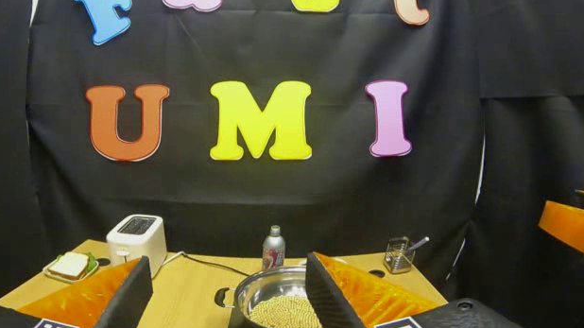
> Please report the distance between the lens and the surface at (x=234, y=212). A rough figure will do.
100 centimeters
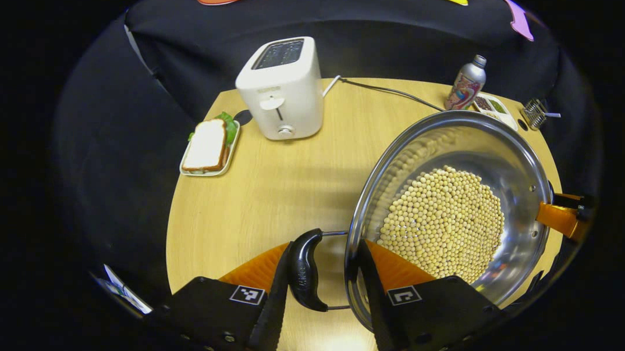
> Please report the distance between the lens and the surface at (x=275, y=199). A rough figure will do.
30 centimeters
